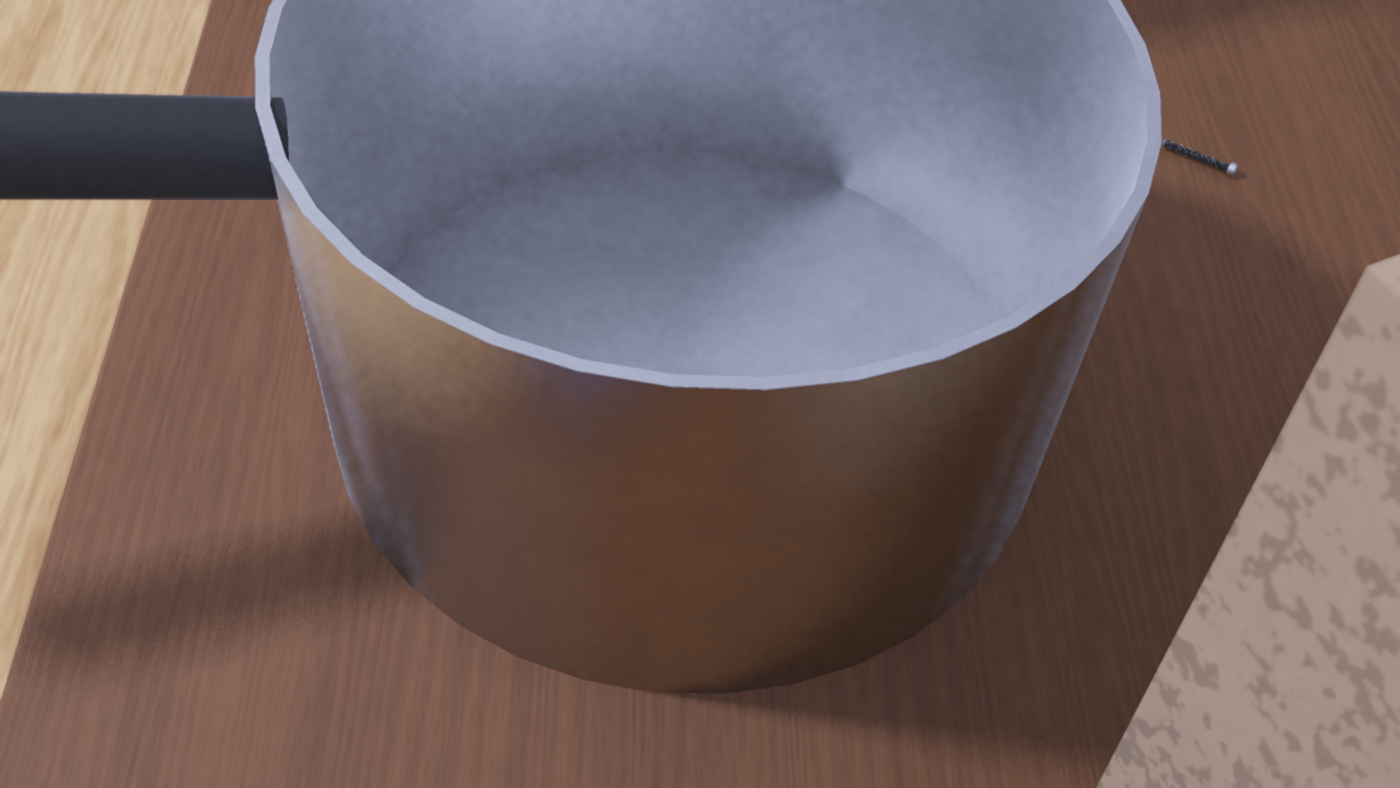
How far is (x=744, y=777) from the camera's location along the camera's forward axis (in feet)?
1.217

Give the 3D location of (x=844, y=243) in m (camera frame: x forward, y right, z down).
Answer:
(0.482, 0.043, -0.045)

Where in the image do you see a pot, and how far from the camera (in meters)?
(671, 260), 0.473 meters

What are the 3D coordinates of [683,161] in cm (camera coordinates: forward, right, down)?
(50.2, -0.5, -7.2)

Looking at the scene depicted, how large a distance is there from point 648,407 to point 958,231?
0.199 m

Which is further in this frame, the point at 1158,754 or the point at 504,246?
the point at 504,246

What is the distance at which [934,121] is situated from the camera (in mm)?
460

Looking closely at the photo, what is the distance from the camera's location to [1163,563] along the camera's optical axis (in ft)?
1.368

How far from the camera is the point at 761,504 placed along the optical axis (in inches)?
12.79

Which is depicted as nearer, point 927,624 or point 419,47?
point 927,624

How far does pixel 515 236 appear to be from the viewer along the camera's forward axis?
0.476 metres

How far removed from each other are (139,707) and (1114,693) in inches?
9.10

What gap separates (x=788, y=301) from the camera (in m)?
0.465

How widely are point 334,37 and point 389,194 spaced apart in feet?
0.207

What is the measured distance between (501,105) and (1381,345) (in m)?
0.332

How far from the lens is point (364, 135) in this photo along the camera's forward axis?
1.394ft

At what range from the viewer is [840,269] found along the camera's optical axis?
0.475m

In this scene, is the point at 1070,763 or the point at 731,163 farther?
the point at 731,163
